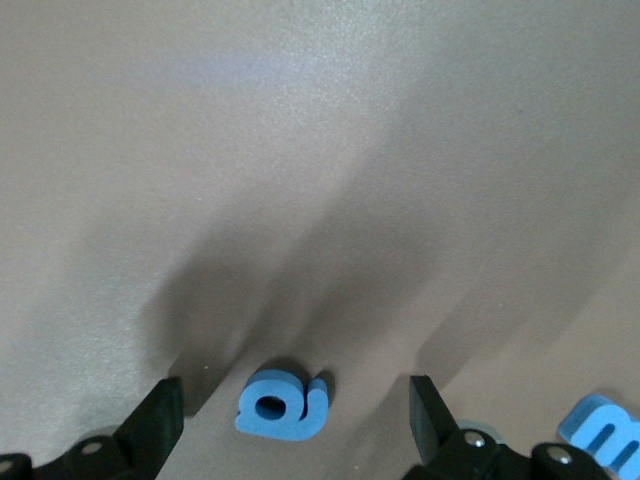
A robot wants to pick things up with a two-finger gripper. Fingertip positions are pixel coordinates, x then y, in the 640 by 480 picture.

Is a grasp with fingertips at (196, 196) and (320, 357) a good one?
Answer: No

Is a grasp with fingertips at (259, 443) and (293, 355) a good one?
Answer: Yes

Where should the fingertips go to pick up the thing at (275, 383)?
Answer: [[271, 453], [296, 346]]

